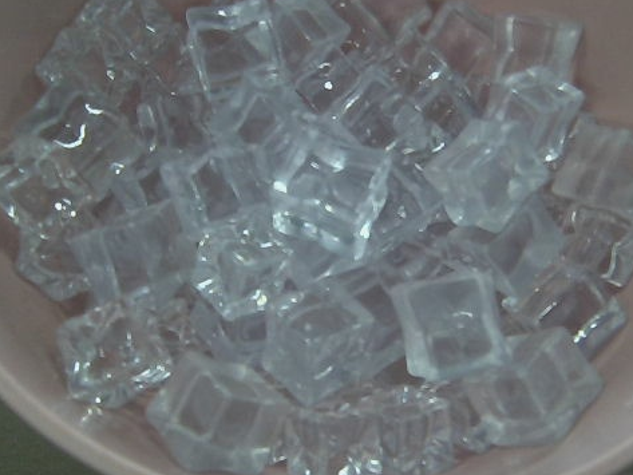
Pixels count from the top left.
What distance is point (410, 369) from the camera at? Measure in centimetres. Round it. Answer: 16 cm
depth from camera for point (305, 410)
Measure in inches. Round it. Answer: 6 in
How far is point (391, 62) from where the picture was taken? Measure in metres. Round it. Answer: 0.21 m
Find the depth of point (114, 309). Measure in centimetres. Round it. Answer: 15 cm
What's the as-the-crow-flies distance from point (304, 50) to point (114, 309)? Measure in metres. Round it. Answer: 0.10 m
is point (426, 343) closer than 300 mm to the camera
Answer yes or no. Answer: yes
